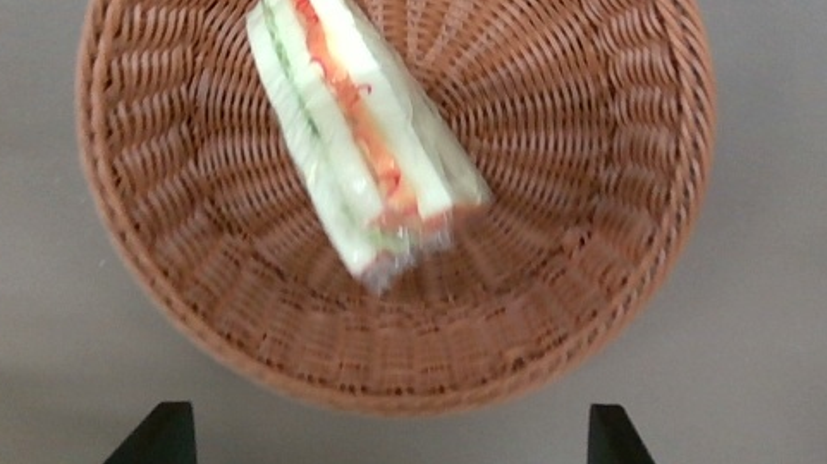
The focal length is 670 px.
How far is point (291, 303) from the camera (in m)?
0.372
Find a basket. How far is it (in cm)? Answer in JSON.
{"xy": [580, 121], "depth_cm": 34.4}
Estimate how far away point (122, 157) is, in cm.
31.8
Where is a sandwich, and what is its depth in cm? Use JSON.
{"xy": [355, 131], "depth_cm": 25.7}
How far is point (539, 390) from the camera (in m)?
0.413
